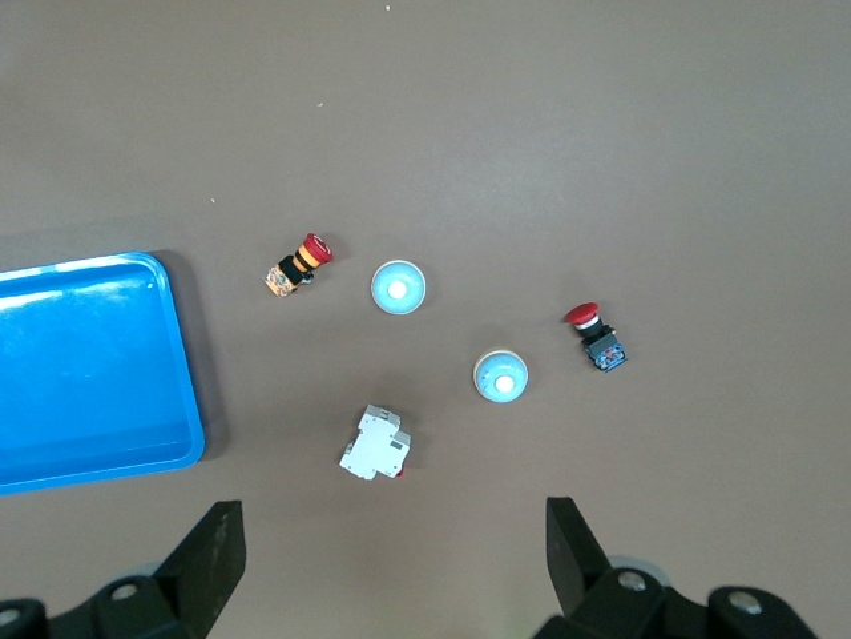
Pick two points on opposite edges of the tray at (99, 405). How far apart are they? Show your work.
Real size ≈ 25.8 cm
Edge pixels: (72, 262), (104, 478)
Size in pixels = sqrt((104 - 72)^2 + (478 - 262)^2) = 218 px
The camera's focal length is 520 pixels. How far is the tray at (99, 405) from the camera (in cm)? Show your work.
Depth = focal length * real size / size in pixels = 520 * 25.8 / 218 = 61.5 cm
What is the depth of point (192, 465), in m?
0.611
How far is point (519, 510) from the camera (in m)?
0.652
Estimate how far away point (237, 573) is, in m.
0.143
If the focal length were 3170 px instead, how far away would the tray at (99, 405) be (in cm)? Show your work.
Depth = focal length * real size / size in pixels = 3170 * 25.8 / 218 = 375.2 cm
